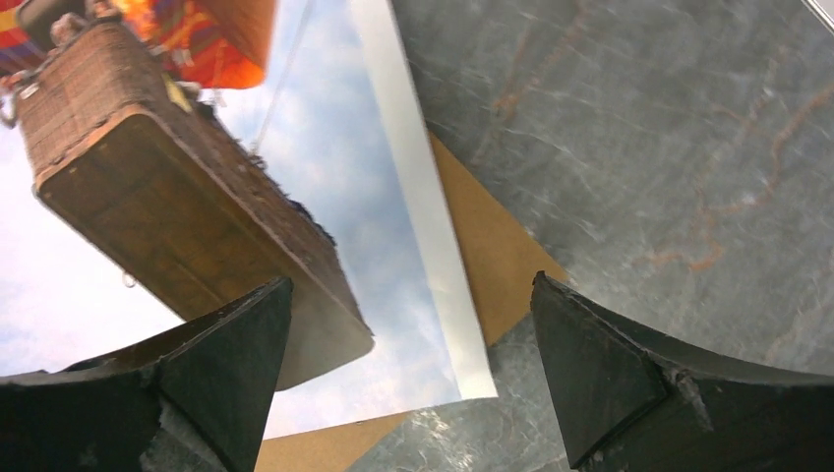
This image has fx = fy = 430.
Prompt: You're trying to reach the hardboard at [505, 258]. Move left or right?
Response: Right, as far as I can tell.

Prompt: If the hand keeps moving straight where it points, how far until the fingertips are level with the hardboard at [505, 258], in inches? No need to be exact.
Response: Roughly 1 in.

